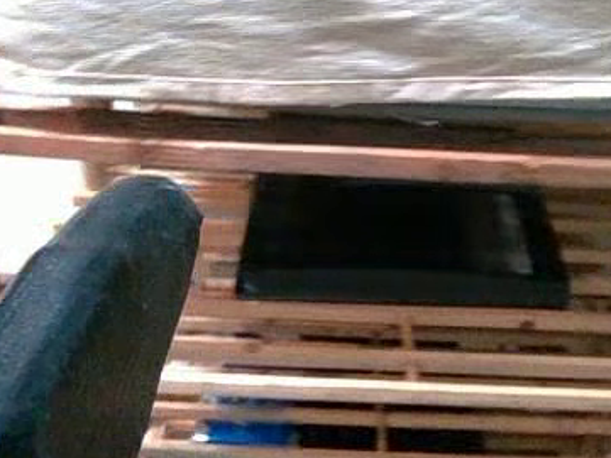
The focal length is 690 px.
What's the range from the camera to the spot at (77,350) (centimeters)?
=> Depth: 6.6 cm.
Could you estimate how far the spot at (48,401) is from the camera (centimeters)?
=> Close to 6.2 cm.
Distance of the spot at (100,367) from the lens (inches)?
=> I'd say 2.8 in.
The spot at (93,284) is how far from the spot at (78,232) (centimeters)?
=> Just about 1.0 cm.
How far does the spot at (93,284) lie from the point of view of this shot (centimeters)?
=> Around 7.2 cm.
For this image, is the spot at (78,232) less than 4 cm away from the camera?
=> No.
